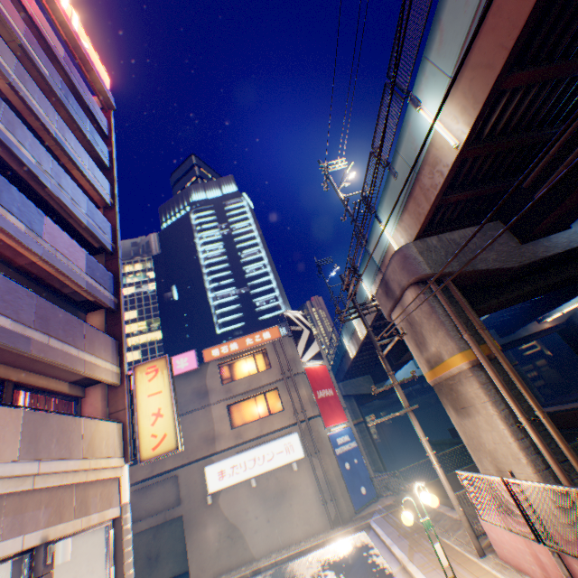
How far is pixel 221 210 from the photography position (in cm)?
6688

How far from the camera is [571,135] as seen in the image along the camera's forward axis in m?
8.09

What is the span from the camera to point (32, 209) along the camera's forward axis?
895 centimetres

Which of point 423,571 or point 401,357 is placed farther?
point 401,357

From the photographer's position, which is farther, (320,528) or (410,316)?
(320,528)

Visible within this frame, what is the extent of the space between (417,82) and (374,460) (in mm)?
32886

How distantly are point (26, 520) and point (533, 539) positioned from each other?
34.5 ft

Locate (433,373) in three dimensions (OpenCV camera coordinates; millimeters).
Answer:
(5517, 3214, 11000)

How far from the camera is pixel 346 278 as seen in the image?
1177 centimetres

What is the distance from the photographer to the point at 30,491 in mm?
6332

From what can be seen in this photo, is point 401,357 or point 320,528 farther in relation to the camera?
point 401,357

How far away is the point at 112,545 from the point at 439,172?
14589mm

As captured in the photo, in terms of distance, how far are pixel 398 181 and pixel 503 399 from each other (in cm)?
789

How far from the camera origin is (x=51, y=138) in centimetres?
1205

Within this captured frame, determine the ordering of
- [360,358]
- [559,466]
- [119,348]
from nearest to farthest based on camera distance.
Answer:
[559,466], [119,348], [360,358]

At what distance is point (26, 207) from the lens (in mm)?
8734

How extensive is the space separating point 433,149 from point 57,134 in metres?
14.4

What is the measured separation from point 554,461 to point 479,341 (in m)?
3.45

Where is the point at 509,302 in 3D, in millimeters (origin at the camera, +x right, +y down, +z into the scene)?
(8888, 527, 11633)

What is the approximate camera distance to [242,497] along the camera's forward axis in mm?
17312

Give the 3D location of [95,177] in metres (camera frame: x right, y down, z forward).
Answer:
(-9.54, -5.49, 14.23)

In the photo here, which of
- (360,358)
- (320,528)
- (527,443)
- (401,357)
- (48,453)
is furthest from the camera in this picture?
(360,358)

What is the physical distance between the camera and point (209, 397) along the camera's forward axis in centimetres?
2016
